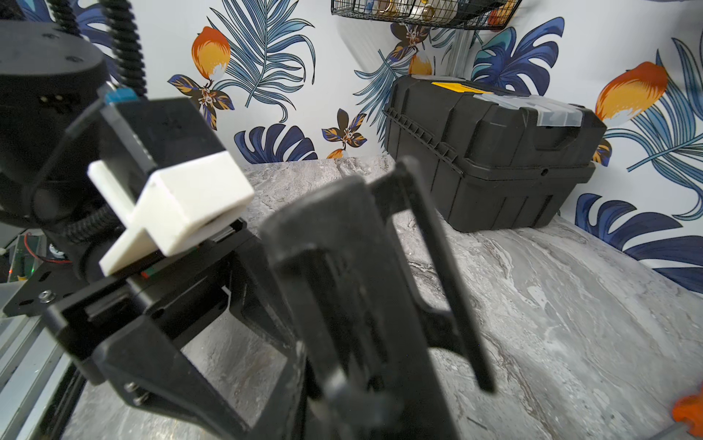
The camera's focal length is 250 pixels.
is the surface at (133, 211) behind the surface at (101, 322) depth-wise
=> no
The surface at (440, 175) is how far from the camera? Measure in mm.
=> 430
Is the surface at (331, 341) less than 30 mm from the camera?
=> no
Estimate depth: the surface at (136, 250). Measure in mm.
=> 109
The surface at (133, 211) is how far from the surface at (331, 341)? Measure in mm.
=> 81
